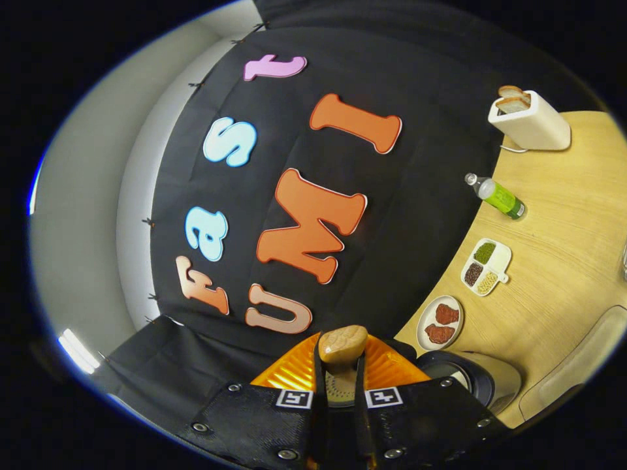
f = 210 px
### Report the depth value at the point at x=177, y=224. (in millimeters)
763 mm

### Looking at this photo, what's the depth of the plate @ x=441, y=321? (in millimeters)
477 mm

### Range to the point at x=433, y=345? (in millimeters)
444 mm

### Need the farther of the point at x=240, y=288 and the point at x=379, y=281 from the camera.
the point at x=240, y=288

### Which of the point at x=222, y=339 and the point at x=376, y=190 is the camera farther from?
the point at x=222, y=339

